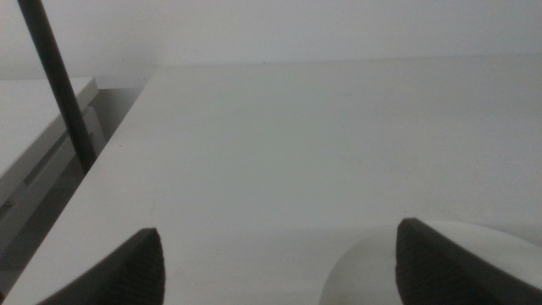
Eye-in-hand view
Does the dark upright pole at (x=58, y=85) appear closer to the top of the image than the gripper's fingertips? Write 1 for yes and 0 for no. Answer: 1
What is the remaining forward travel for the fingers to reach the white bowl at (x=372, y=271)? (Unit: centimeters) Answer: 11.6
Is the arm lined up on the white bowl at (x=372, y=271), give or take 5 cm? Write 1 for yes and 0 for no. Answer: 0
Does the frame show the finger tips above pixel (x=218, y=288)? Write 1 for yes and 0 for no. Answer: 1
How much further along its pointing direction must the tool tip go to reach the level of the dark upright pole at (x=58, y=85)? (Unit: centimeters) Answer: 29.4
